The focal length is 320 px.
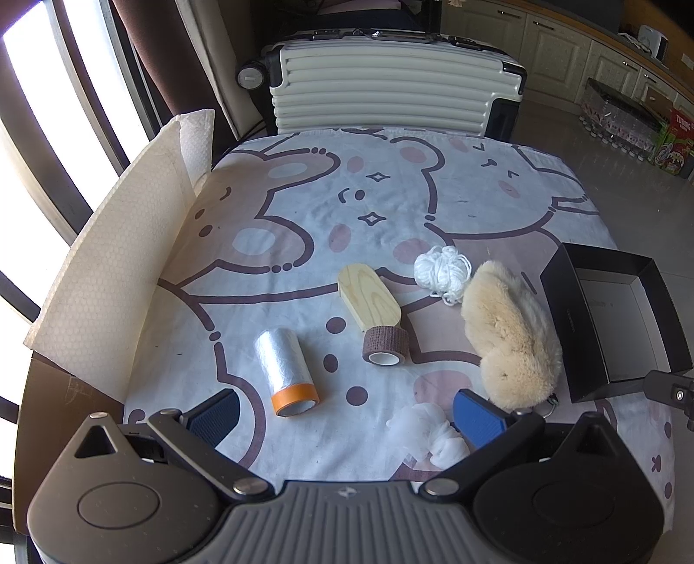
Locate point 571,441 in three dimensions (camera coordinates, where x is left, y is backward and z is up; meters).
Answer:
(-0.064, -0.069, -0.036)

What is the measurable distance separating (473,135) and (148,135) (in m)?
0.649

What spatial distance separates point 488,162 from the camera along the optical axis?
0.503 m

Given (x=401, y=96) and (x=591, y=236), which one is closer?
(x=591, y=236)

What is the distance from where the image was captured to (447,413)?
0.974ft

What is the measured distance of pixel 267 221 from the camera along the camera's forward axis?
0.441 metres

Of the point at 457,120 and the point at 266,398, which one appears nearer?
the point at 266,398

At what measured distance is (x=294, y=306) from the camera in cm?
36.8

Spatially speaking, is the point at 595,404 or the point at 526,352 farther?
the point at 595,404

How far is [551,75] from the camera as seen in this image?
92.9 cm

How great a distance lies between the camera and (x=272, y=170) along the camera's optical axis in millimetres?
511

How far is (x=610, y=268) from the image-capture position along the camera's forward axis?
1.118ft

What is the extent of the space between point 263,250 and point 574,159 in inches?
44.50

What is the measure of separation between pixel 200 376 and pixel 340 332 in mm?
166

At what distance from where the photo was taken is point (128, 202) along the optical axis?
0.323 metres

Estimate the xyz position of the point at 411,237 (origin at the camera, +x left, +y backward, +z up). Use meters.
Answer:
(-0.087, -0.412, 0.103)

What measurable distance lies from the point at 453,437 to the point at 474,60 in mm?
593

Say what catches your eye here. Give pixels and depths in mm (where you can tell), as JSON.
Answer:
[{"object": "crumpled white mesh wad", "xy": [427, 434]}, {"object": "orange-ended film roll", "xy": [289, 373]}, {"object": "cartoon-bear-print worktop", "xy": [304, 208], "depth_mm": 446}]
